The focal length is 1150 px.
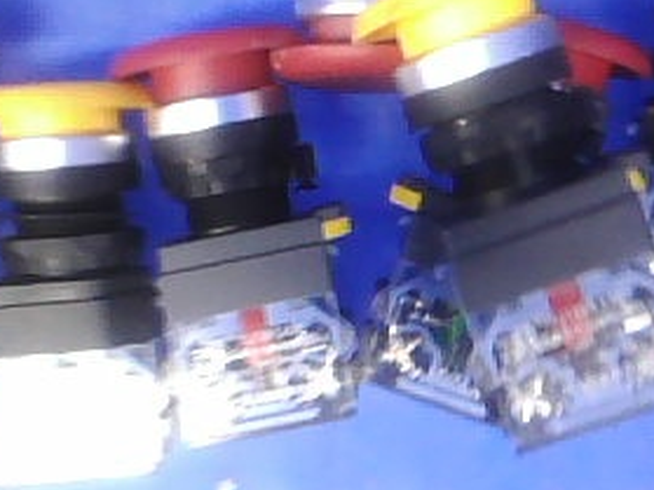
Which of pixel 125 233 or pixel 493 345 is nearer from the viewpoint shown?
pixel 493 345

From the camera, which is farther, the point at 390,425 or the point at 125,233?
the point at 390,425

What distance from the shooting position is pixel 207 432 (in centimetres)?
22.0

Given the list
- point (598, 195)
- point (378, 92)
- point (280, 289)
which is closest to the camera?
point (598, 195)

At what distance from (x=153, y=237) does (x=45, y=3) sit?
0.056m

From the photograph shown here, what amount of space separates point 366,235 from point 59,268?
0.212 ft

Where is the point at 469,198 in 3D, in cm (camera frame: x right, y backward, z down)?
(2.4, -19.5, -0.8)

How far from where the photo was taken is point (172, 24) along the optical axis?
0.807 feet

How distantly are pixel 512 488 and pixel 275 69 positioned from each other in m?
0.102

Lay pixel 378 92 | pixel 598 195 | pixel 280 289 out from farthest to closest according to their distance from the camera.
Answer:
pixel 378 92, pixel 280 289, pixel 598 195

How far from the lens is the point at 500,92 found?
0.189m

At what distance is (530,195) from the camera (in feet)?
0.622

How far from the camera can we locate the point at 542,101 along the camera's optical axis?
190 millimetres

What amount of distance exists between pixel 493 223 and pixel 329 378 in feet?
0.163

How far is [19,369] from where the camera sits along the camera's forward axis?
21.9 cm

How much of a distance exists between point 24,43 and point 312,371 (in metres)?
0.095

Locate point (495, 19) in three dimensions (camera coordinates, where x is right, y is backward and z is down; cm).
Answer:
(2.8, -19.0, -3.7)

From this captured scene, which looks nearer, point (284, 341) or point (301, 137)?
point (284, 341)

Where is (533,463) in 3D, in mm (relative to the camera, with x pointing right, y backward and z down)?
(44, -245, 46)

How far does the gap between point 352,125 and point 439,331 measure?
2.05 inches

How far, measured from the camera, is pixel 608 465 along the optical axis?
0.244 metres

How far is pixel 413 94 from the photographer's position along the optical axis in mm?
194

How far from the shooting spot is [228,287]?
217 mm
